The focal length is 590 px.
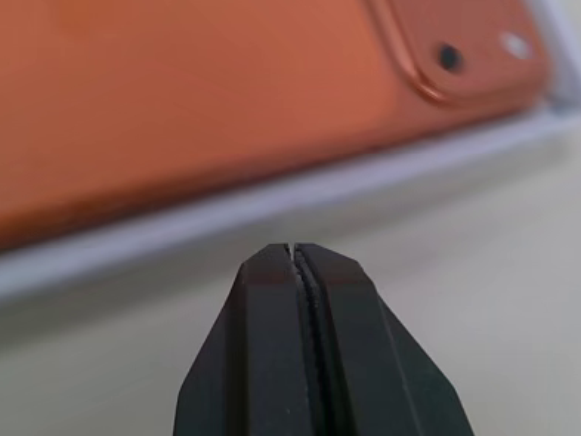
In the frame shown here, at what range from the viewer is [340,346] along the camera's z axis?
0.07 metres

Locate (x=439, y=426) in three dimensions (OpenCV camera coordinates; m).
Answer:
(0.016, 0.022, 0.062)

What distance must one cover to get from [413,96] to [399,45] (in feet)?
0.04

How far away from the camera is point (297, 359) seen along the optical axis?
0.07 metres

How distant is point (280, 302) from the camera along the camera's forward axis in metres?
0.07

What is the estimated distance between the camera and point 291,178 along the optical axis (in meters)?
0.13

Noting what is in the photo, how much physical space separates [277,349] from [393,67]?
0.322 feet

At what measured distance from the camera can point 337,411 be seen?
2.44 inches

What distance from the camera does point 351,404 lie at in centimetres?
6.1

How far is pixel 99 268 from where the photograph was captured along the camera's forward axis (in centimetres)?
10.6

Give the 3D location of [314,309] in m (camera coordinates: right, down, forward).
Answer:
(0.003, 0.012, 0.075)

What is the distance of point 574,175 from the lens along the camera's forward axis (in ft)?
0.55

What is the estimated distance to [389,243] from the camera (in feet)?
0.44

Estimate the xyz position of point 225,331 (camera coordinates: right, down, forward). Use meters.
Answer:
(-0.008, 0.014, 0.071)

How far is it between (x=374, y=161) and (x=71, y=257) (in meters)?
0.07
